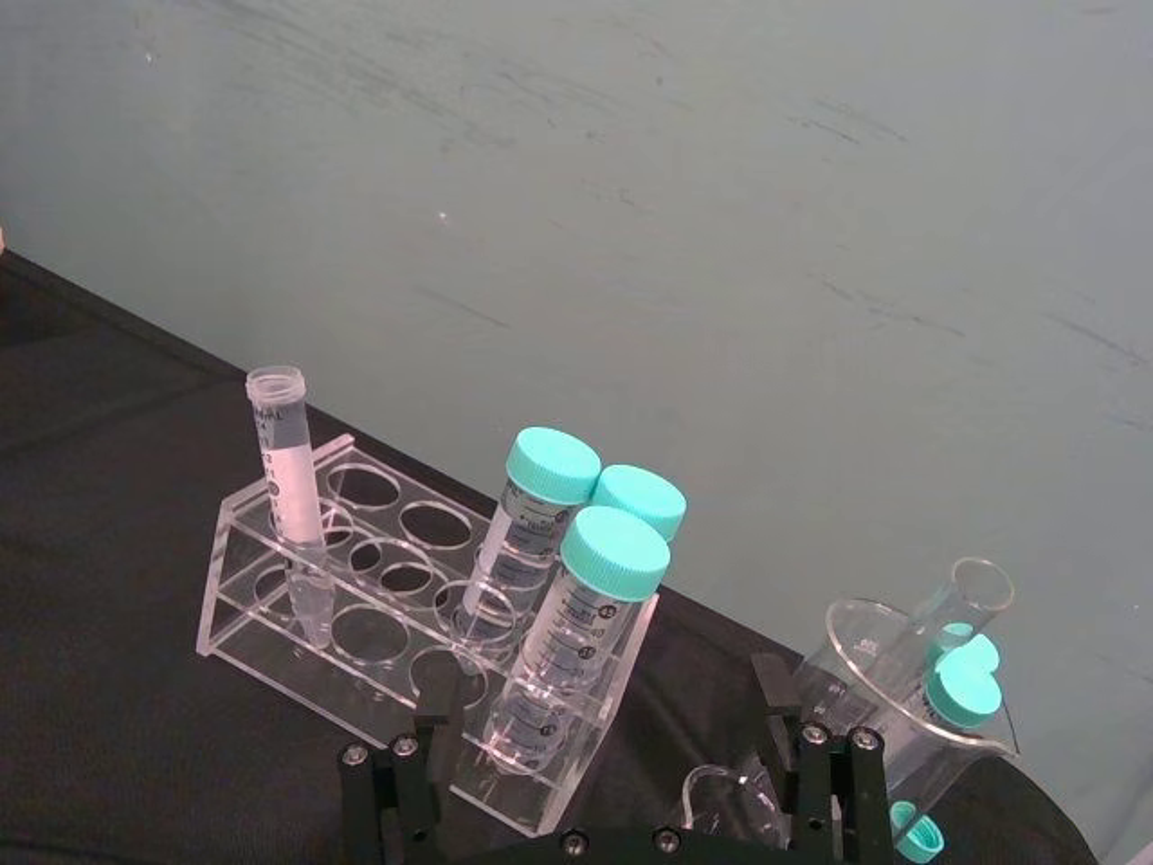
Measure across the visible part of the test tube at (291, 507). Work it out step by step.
Real span ≈ 1.5 cm
Edges: (273, 510), (317, 504)
Span in the image = √((317 − 273)² + (510 − 504)²) = 44 px
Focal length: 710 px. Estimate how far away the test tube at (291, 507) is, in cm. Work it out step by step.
Depth = focal length × real span ÷ span in the image = 710 × 1.5 ÷ 44 = 24.2 cm
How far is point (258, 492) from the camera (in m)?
0.254
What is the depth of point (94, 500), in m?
0.327
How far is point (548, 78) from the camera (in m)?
0.681
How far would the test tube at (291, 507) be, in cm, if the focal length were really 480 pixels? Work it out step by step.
Depth = focal length × real span ÷ span in the image = 480 × 1.5 ÷ 44 = 16.4 cm
